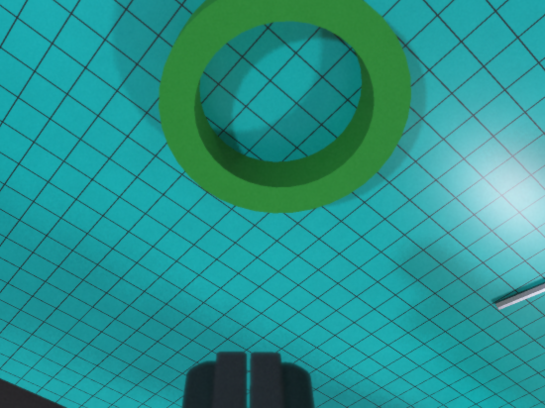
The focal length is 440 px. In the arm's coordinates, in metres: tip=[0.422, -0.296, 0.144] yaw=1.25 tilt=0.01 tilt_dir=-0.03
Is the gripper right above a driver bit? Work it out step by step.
Driver bit: pixel (526, 293)
Going straight down, the gripper lands at: (248, 118)
Error right in the picture ≈ 0.171 m
Error up in the picture ≈ -0.115 m
Picture right, in the arm's axes = (cos(yaw), sin(yaw)) = (cos(1.25), sin(1.25)) = (0.315, 0.949)
Picture up, in the arm's axes = (-sin(yaw), cos(yaw)) = (-0.949, 0.315)
Move = error right * picture right + error up * picture up = 0.171 * (0.315, 0.949) + (-0.115) * (-0.949, 0.315) = (0.163, 0.126) m
Target = tip + move = (0.422, -0.296) + (0.163, 0.126) = (0.585, -0.170) m
Distance to move = sqrt(0.163^2 + 0.126^2) = 0.206 m
Lined up (within 0.02 m)? 0.206 >= 0.02, so no
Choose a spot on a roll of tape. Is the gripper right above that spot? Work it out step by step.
Roll of tape: pixel (314, 169)
Going straight down, the gripper lands at: (248, 118)
Error right in the picture ≈ 0.032 m
Error up in the picture ≈ -0.021 m
Picture right, in the arm's axes = (cos(yaw), sin(yaw)) = (cos(1.25), sin(1.25)) = (0.315, 0.949)
Picture up, in the arm's axes = (-sin(yaw), cos(yaw)) = (-0.949, 0.315)
Move = error right * picture right + error up * picture up = 0.032 * (0.315, 0.949) + (-0.021) * (-0.949, 0.315) = (0.030, 0.024) m
Target = tip + move = (0.422, -0.296) + (0.030, 0.024) = (0.452, -0.272) m
Distance to move = sqrt(0.030^2 + 0.024^2) = 0.038 m
Lined up (within 0.02 m)? 0.038 >= 0.02, so no
